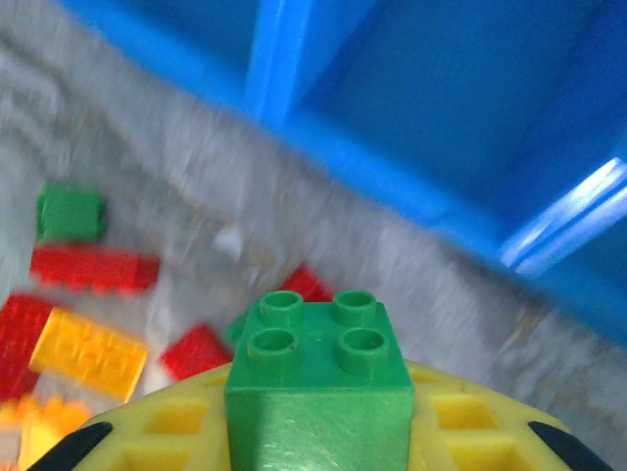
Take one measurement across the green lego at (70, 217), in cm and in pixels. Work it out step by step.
Actual size ≈ 3.5 cm
Opposite edges: (70, 242), (72, 186)
Apparent size = √((72 - 70)² + (242 - 186)²) = 56 px
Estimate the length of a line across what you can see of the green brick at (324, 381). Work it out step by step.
Actual size ≈ 3.1 cm
Opposite edges: (227, 381), (410, 381)
Apparent size = 410 - 227 = 183 px
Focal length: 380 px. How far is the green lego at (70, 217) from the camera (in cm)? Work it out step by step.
Distance = focal length · actual size / apparent size = 380 · 3.5 / 56 = 23.8 cm
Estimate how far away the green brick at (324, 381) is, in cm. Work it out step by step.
Distance = focal length · actual size / apparent size = 380 · 3.1 / 183 = 6.4 cm
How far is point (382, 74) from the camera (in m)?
0.26
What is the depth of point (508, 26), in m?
0.27
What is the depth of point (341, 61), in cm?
23.8
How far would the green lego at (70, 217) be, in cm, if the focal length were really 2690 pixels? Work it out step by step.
Distance = focal length · actual size / apparent size = 2690 · 3.5 / 56 = 168.1 cm
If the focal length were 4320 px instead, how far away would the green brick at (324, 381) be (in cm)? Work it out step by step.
Distance = focal length · actual size / apparent size = 4320 · 3.1 / 183 = 73.2 cm
